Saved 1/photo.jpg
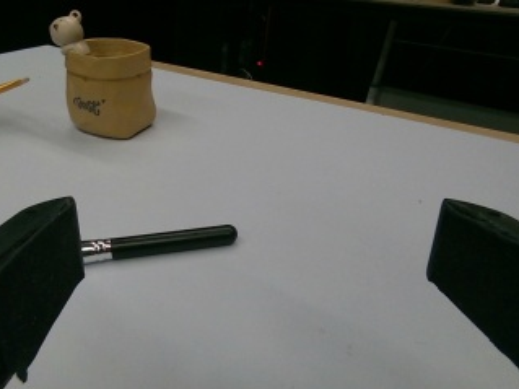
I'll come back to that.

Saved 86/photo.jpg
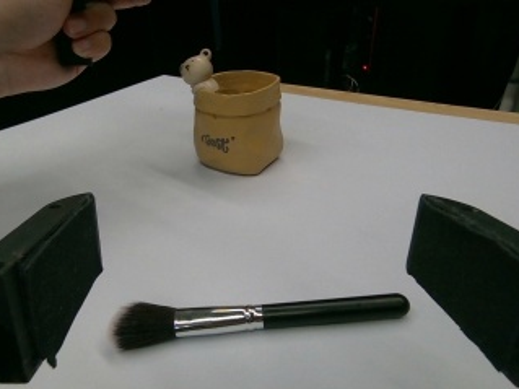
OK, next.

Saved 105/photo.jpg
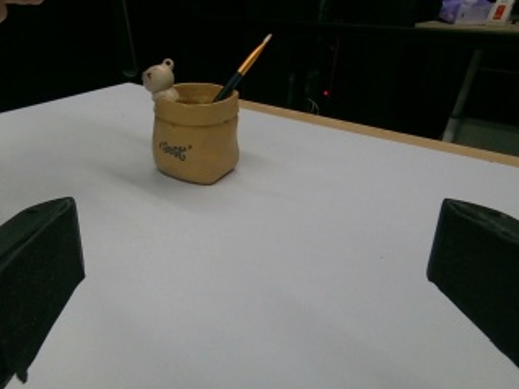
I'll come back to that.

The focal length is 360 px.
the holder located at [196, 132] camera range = 12.0 in
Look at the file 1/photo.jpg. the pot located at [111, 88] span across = 3.1 in
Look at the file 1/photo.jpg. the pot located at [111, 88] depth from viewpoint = 12.1 in
